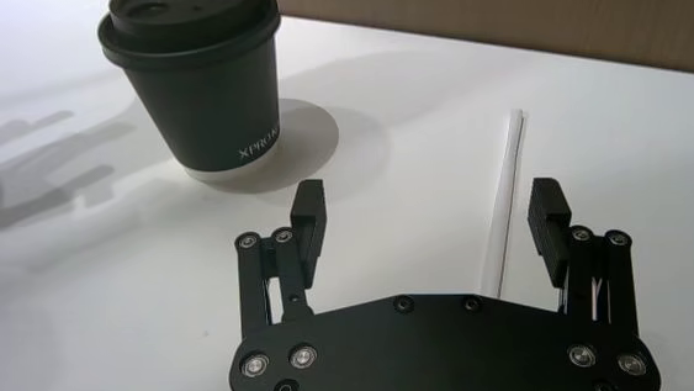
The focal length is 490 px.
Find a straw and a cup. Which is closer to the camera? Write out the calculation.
Straw: at (506, 189), depth ≈ 29.0 cm
Cup: at (202, 67), depth ≈ 22.9 cm
Comparison: 22.9 < 29.0
Closer to the camera: cup
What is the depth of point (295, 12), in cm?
45.5
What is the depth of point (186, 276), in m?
0.242
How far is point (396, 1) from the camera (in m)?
0.416
